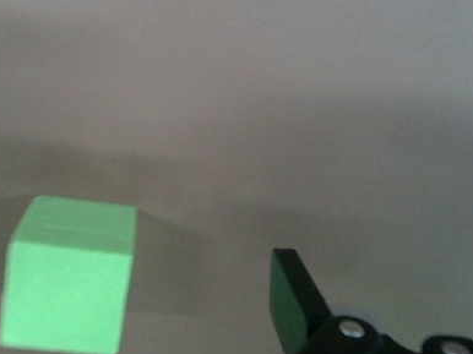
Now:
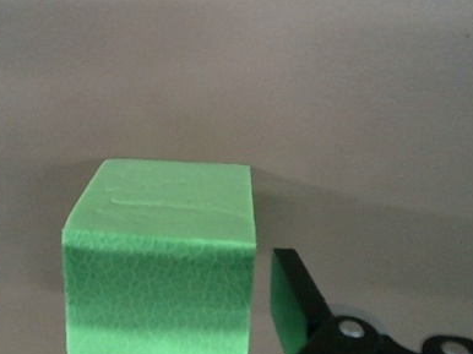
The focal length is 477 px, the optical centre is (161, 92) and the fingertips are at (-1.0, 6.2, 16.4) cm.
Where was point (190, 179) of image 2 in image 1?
[94, 213]
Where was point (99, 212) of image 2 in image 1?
[36, 232]
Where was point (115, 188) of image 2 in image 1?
[46, 216]
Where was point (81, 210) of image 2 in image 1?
[22, 229]
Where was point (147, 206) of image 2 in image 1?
[67, 230]
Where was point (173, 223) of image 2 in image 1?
[84, 243]
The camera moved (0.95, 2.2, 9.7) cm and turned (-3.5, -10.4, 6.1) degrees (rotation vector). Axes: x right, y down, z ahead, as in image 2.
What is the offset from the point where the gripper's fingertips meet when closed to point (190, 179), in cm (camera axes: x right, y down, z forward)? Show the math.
Match in image 1: (94, 213)
Lens distortion: small
Corrected for the turn = (94, 213) rotated by (3.5, 10.4, -6.1) degrees = (193, 183)
Shift in y = 183 - 179 = 4 px, too small to triangulate
Depth ≈ 17.6 cm
Right of the camera = (x - centre x) · depth / focal length = (190 - 161) · 17.6 / 477 = 1.1 cm
Down from the camera = (y - centre y) · depth / focal length = (179 - 92) · 17.6 / 477 = 3.2 cm
From the fingertips = (right, down, depth) - fingertips = (1.1, 3.2, 17.6) - (-1.0, 6.2, 16.4) = (2.1, -3.0, 1.2) cm
Would the fingertips close on that exact spot? no
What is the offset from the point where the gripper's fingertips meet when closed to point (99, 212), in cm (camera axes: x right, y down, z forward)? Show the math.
Match in image 1: (36, 232)
Lens distortion: small
Corrected for the turn = (36, 232) rotated by (3.5, 10.4, -6.1) degrees = (140, 205)
Shift in x = 140 - 99 = 41 px
Pixels from centre = 140 - 161 = -21 px
Depth = (focal length · move right - pixels from centre · move ahead) / shift = (477 · 0.95 - (-21) · 9.7) / 41 = (453.15 - (-203.7)) / 41 = 656.85 / 41 = 16.0 cm
Right of the camera = (x - centre x) · depth / focal length = (99 - 161) · 16.0 / 477 = -2.1 cm
Down from the camera = (y - centre y) · depth / focal length = (212 - 92) · 16.0 / 477 = 4.0 cm
From the fingertips = (right, down, depth) - fingertips = (-2.1, 4.0, 16.0) - (-1.0, 6.2, 16.4) = (-1.1, -2.2, -0.4) cm
Would the fingertips close on that exact spot? no
